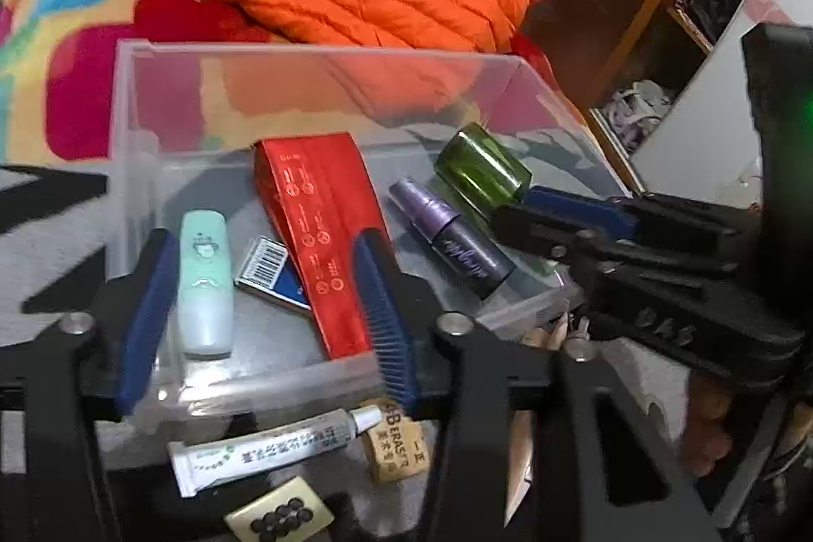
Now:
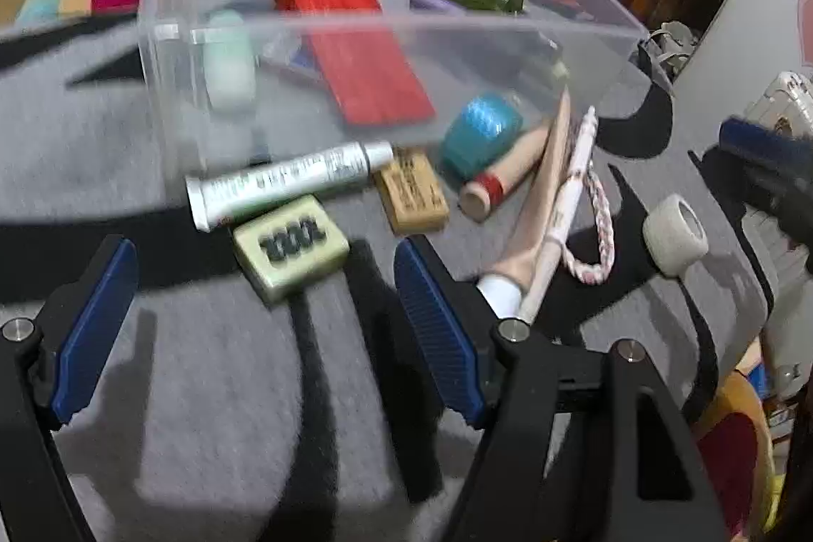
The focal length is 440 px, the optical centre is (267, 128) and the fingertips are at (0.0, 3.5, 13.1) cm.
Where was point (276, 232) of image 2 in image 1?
[266, 516]
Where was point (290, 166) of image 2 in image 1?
[276, 441]
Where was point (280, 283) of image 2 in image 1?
out of view
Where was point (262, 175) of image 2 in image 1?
[248, 450]
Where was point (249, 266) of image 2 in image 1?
out of view
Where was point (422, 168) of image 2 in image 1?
[408, 423]
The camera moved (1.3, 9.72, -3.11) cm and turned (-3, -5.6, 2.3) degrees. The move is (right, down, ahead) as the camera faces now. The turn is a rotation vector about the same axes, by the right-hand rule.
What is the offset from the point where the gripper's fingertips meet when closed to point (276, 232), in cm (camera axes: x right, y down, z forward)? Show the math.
In image 1: (266, 516)
Lens distortion: too large to triangulate
Estimated depth ≈ 15.0 cm
Right of the camera = (x - centre x) × depth / focal length = (276 - 267) × 15.0 / 440 = 0.3 cm
Down from the camera = (y - centre y) × depth / focal length = (232 - 128) × 15.0 / 440 = 3.5 cm
From the fingertips = (right, down, depth) - fingertips = (0.3, 3.5, 15.0) - (0.0, 3.5, 13.1) = (0.3, 0.0, 1.9) cm
Between the fingers? no
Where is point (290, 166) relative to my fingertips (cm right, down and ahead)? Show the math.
In image 1: (276, 441)
Lens distortion: too large to triangulate
Estimated depth ≈ 17.4 cm
Right of the camera = (x - centre x) × depth / focal length = (290 - 267) × 17.4 / 440 = 0.9 cm
Down from the camera = (y - centre y) × depth / focal length = (166 - 128) × 17.4 / 440 = 1.5 cm
From the fingertips = (right, down, depth) - fingertips = (0.9, 1.5, 17.4) - (0.0, 3.5, 13.1) = (0.9, -2.0, 4.3) cm
Between the fingers? no
